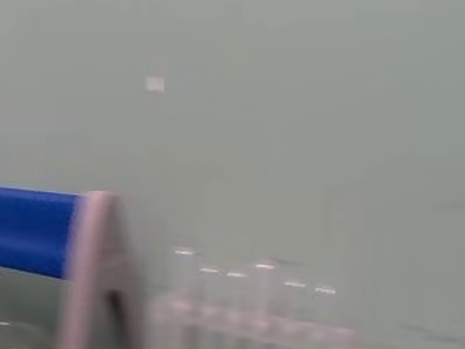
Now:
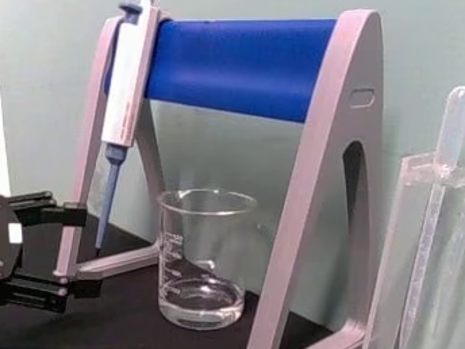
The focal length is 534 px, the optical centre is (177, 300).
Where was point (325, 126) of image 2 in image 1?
[85, 285]
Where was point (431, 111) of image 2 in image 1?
[173, 254]
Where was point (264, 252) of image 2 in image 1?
out of view
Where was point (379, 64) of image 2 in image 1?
[123, 229]
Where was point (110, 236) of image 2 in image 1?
out of view
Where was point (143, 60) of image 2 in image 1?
out of view
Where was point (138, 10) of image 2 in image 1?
out of view
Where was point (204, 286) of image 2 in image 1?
out of view
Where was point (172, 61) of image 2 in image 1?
out of view
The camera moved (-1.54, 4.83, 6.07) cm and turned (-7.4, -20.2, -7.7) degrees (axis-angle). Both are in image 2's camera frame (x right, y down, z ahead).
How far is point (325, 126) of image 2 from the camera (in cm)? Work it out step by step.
Same point in image 1: (85, 285)
Lens distortion: small
Corrected for the turn = (85, 285) rotated by (7.4, 20.2, 7.7) degrees = (283, 215)
Shift in y = 215 - 126 = 89 px
Pixels from centre = 215 - 300 = -85 px
Depth = (focal length · move down - pixels from centre · move ahead) / shift = (534 · 4.83 - (-85) · 6.07) / 89 = (2579.22 - (-515.95)) / 89 = 3095.17 / 89 = 34.8 cm
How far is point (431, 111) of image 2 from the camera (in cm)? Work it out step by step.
Same point in image 1: (173, 254)
Lens distortion: small
Corrected for the turn = (173, 254) rotated by (7.4, 20.2, 7.7) degrees = (383, 191)
Shift in y = 191 - 111 = 80 px
Pixels from centre = 191 - 300 = -109 px
Depth = (focal length · move down - pixels from centre · move ahead) / shift = (534 · 4.83 - (-109) · 6.07) / 80 = (2579.22 - (-661.63)) / 80 = 3240.85 / 80 = 40.5 cm
